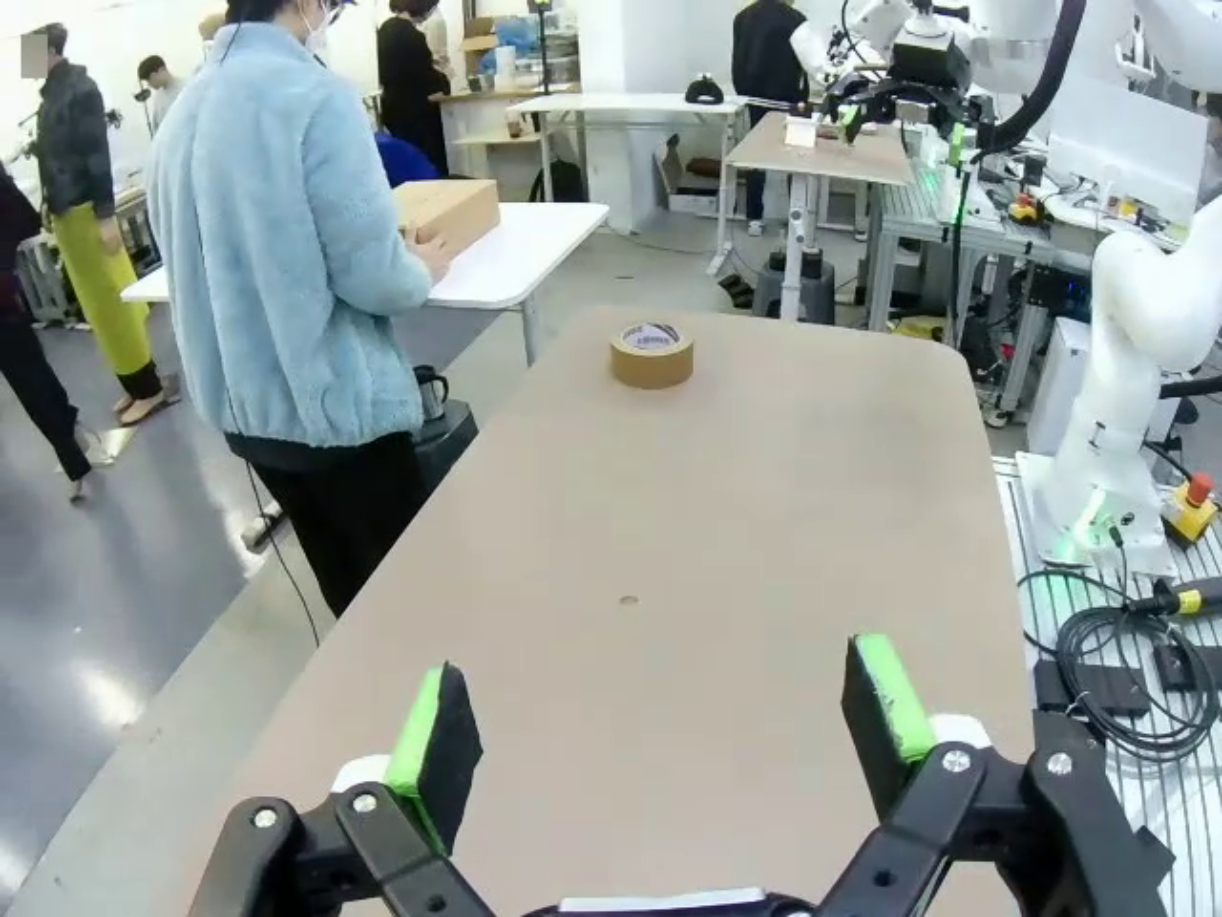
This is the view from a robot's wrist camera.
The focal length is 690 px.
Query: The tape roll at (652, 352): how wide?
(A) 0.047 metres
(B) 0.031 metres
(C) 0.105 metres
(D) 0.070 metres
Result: C
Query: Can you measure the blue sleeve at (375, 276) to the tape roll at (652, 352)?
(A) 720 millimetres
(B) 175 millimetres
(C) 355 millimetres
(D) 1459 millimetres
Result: C
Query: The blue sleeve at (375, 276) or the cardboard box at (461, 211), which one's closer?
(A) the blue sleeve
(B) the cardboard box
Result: A
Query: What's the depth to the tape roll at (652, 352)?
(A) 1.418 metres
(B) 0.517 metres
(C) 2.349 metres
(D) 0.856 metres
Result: D
